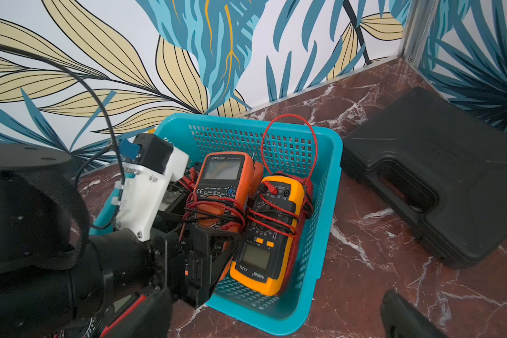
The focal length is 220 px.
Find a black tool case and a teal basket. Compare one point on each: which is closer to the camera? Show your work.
Black tool case: at (457, 176), depth: about 30.1 cm
Teal basket: at (201, 134), depth: about 44.4 cm
Comparison: 30.1 < 44.4
Closer to the camera: black tool case
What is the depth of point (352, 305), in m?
0.31
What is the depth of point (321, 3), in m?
0.44
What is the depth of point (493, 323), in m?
0.27
